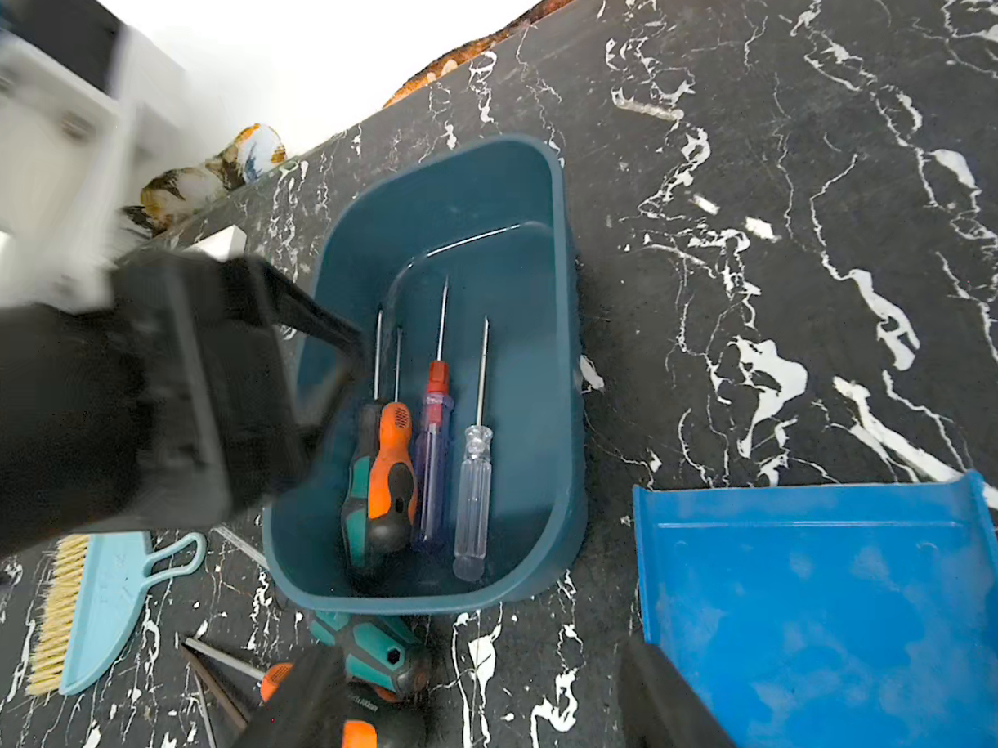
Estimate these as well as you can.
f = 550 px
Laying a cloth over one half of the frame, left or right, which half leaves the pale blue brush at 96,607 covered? Left.
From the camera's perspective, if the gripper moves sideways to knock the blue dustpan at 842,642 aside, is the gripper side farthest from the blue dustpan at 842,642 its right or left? Left.
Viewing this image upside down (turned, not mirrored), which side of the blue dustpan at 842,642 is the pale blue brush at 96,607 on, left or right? Right.
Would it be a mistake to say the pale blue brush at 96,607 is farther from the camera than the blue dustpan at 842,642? No.
